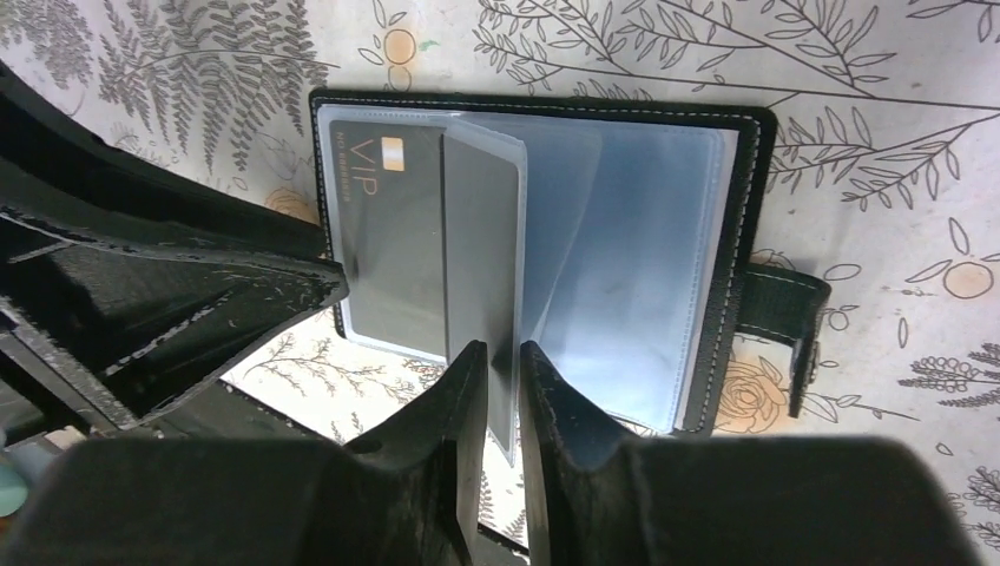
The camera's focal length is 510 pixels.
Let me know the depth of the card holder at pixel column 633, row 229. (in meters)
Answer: About 0.145 meters.
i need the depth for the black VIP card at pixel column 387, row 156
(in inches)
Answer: About 6.9 inches.
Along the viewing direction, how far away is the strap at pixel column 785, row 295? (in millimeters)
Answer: About 139 millimeters.
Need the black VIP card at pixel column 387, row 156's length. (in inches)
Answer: About 3.4 inches.
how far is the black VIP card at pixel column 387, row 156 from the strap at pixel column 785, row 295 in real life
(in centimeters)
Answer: About 13.1 centimeters.
